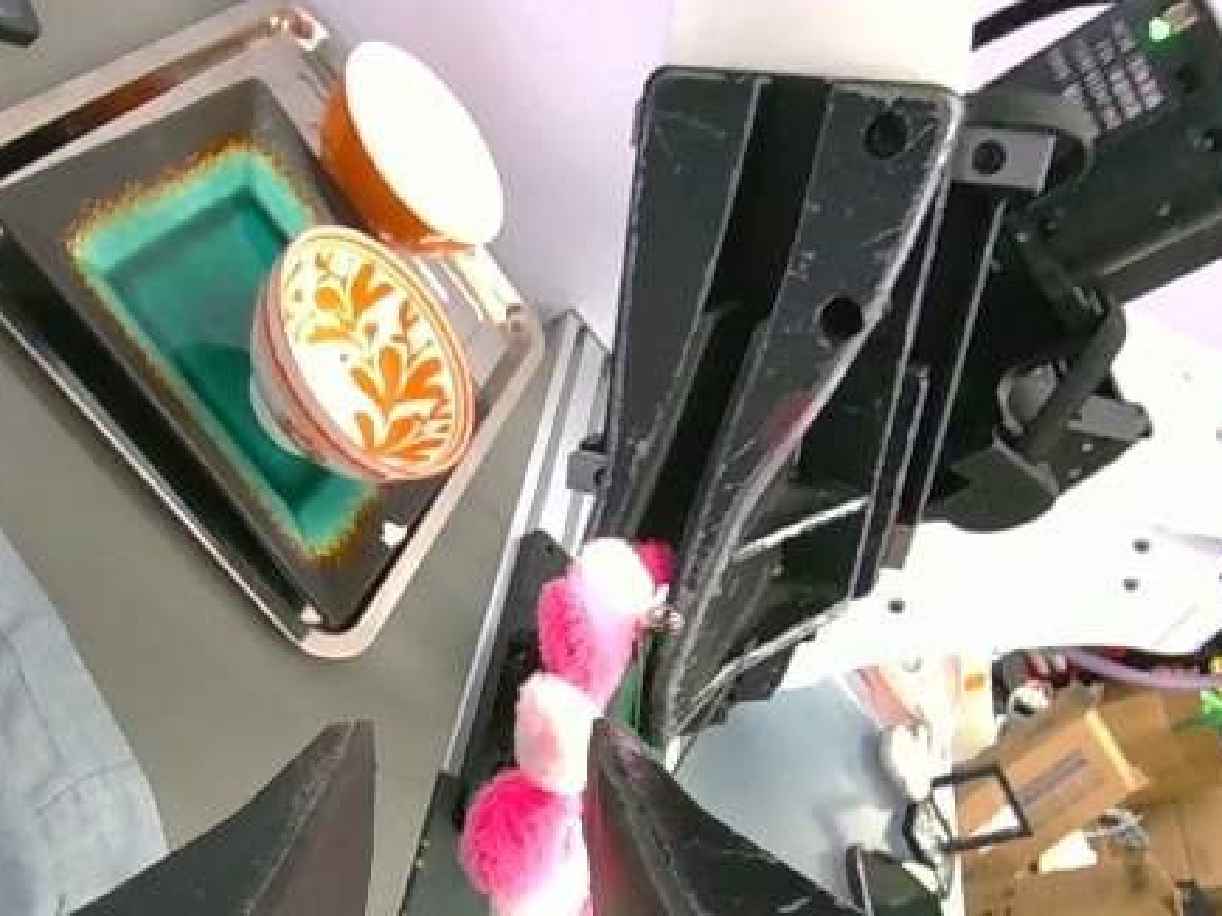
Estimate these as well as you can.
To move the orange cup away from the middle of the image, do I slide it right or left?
left
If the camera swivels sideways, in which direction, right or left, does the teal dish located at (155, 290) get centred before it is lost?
left
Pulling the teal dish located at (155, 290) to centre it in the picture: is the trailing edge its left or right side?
left
